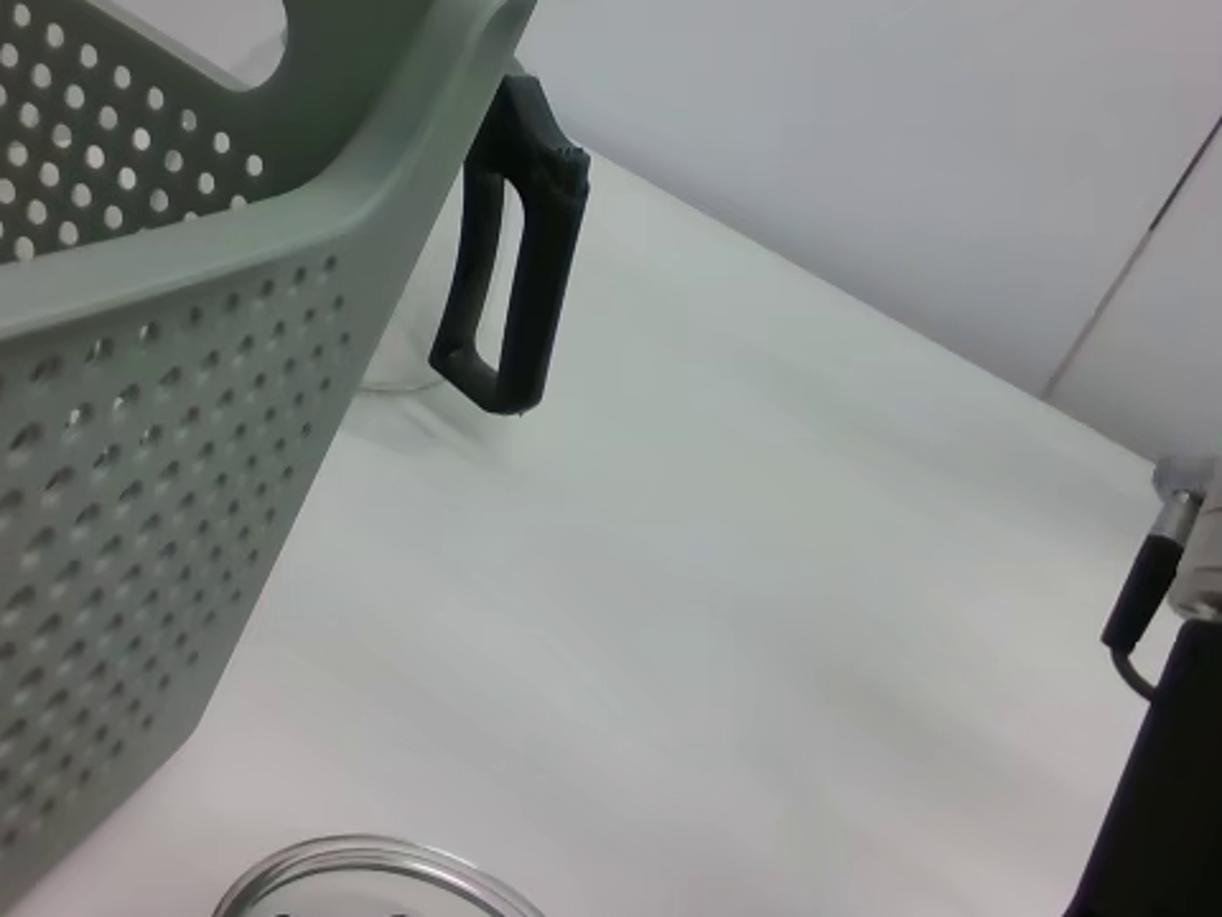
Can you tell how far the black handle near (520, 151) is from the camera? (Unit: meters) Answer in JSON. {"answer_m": 0.483}
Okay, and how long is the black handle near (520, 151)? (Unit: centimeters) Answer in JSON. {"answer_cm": 10.2}
